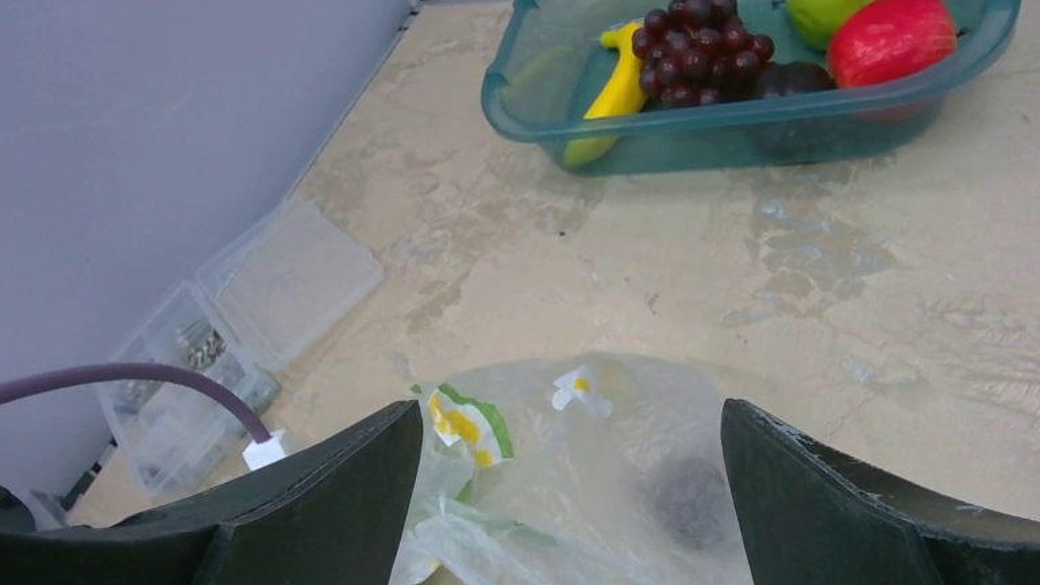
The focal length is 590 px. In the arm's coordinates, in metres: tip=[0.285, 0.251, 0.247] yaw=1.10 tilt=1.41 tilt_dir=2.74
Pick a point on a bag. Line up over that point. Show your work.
Bag: at (627, 523)
Spot straight below the gripper: (731, 569)
Gap right in the image ~ -0.052 m
Gap up in the image ~ 0.024 m
Image right, in the arm's axes = (cos(yaw), sin(yaw)) = (cos(1.10), sin(1.10)) = (0.454, 0.891)
Image up, in the arm's axes = (-sin(yaw), cos(yaw)) = (-0.891, 0.454)
Move = gap right * image right + gap up * image up = -0.052 * (0.454, 0.891) + 0.024 * (-0.891, 0.454) = (-0.045, -0.035) m
Target = tip + move = (0.285, 0.251) + (-0.045, -0.035) = (0.240, 0.216) m
Distance to move = sqrt((-0.045)**2 + (-0.035)**2) = 0.057 m
Lined up to begin with (within 0.02 m)? 0.057 >= 0.02, so no
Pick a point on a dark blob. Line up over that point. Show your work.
Dark blob: at (688, 496)
Spot straight below the gripper: (731, 569)
Gap right in the image ~ -0.015 m
Gap up in the image ~ 0.037 m
Image right, in the arm's axes = (cos(yaw), sin(yaw)) = (cos(1.10), sin(1.10)) = (0.454, 0.891)
Image up, in the arm's axes = (-sin(yaw), cos(yaw)) = (-0.891, 0.454)
Move = gap right * image right + gap up * image up = -0.015 * (0.454, 0.891) + 0.037 * (-0.891, 0.454) = (-0.040, 0.003) m
Target = tip + move = (0.285, 0.251) + (-0.040, 0.003) = (0.245, 0.254) m
Distance to move = sqrt((-0.040)**2 + 0.003**2) = 0.040 m
Lined up to begin with (within 0.02 m)? 0.040 >= 0.02, so no
